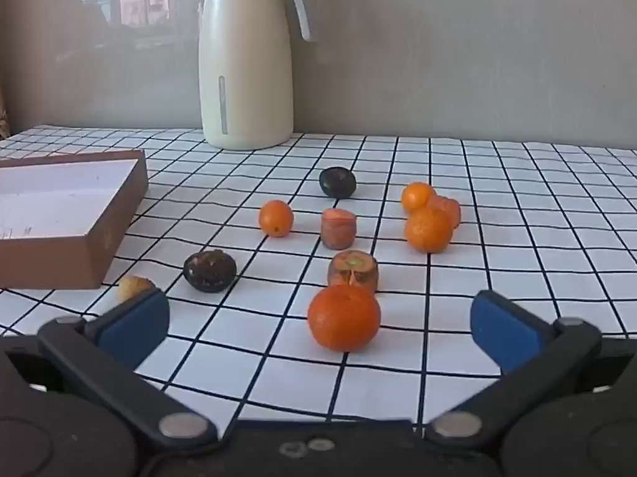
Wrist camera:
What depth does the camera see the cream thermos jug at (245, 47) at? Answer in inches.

23.0 inches or so.

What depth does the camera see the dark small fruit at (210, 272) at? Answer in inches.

12.7 inches or so.

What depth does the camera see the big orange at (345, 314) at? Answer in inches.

10.0 inches or so.

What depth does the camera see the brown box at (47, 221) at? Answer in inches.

16.7 inches or so.

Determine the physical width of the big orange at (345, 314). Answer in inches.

Close to 1.7 inches.

